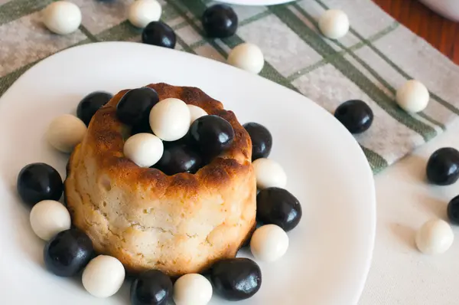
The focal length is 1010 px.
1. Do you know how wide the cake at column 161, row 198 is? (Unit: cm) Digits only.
7.2
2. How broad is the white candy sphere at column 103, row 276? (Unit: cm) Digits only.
1.6
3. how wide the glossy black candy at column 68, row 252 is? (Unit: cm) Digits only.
1.9
